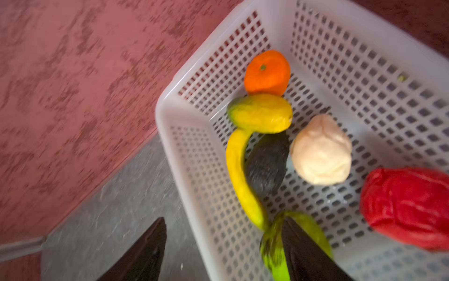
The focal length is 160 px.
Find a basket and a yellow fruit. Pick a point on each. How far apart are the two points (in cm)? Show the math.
Basket: pixel (363, 70), depth ~ 16.6 cm
Yellow fruit: pixel (261, 113), depth ~ 21.0 cm
Offset in the image plane ~ 10.4 cm
Depth offset = 21.0 - 16.6 = 4.4 cm
Distance = sqrt(offset in the image plane**2 + depth offset**2) = sqrt(10.4**2 + 4.4**2) = 11.3 cm
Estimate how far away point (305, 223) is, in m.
0.178
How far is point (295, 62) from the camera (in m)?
0.263
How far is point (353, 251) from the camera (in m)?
0.192
